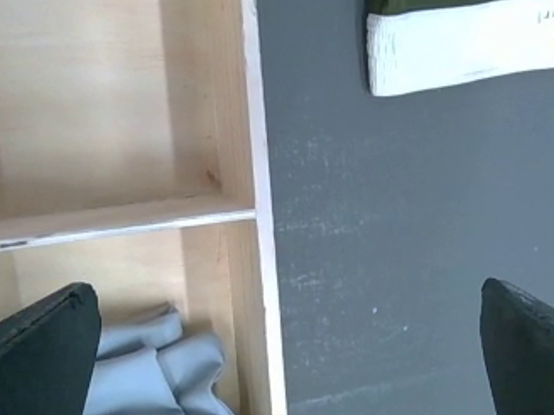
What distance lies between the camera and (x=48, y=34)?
0.254 m

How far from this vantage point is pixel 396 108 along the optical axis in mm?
311

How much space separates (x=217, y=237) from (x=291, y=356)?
0.232 ft

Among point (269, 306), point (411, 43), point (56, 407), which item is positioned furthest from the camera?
point (411, 43)

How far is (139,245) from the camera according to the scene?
0.911 feet

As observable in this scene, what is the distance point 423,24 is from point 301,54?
60 mm

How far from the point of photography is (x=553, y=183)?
1.148 ft

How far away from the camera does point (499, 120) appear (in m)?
0.332

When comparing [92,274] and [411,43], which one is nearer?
[92,274]

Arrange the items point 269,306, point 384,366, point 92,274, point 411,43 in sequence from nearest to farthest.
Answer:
point 269,306
point 92,274
point 411,43
point 384,366

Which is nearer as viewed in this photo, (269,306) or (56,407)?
(56,407)

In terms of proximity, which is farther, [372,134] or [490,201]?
[490,201]

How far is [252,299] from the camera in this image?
0.265 meters

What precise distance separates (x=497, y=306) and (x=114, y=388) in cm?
16.7

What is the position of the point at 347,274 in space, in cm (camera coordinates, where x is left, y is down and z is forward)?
(-3.4, 3.2, 31.6)

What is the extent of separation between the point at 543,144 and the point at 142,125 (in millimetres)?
207

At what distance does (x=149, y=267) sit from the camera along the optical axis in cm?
28.1

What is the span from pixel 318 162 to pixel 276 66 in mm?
47

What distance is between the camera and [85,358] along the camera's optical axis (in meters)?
0.140

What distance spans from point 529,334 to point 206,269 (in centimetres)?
18.8

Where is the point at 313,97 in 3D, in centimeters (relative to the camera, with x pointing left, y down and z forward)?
(-1.6, -4.9, 29.6)

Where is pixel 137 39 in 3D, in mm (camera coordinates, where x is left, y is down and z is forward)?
(56, -67, 265)

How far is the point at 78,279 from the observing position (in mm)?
271
